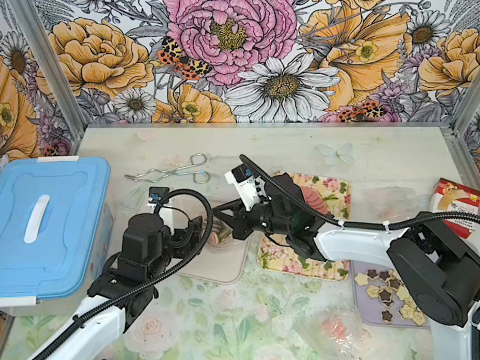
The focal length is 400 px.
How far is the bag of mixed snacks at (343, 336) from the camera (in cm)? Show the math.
Endpoints: (307, 336), (379, 336)
Actual size ~ 15.7 cm
Size in the image = 379 - 307 = 72 px
Depth = focal length * actual size / size in the image = 400 * 15.7 / 72 = 87.2 cm
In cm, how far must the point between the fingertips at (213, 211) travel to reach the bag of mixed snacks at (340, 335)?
36.6
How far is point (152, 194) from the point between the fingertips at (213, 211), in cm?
19.1
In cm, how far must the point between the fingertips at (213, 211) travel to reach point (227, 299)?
20.2
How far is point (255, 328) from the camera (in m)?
0.855
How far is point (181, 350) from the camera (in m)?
0.824
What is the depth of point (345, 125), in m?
1.291
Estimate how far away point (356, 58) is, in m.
1.103
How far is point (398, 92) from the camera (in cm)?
119.5
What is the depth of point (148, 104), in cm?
122.7
